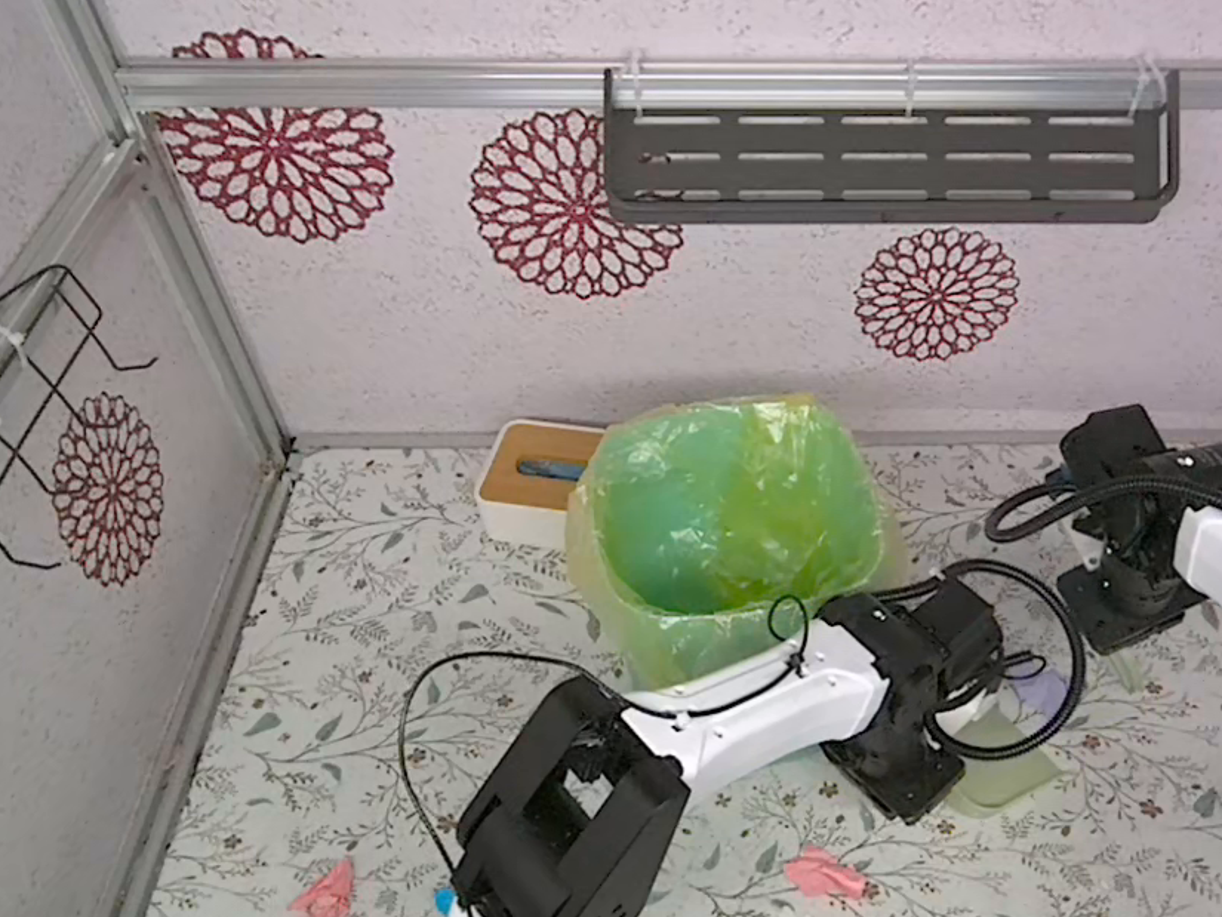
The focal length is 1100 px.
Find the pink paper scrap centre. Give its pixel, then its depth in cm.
(815, 871), 90.6 cm
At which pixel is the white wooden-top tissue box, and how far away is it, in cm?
(528, 473), 114.0 cm
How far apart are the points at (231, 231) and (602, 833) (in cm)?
80.7
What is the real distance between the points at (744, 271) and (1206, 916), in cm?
72.8
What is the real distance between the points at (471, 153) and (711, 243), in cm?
24.2
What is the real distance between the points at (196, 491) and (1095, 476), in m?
0.88
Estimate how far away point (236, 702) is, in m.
1.02
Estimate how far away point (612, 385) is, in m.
1.22
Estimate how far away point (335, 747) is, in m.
1.00
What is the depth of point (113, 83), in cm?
92.0
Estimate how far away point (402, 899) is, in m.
0.91
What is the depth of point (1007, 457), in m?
1.23
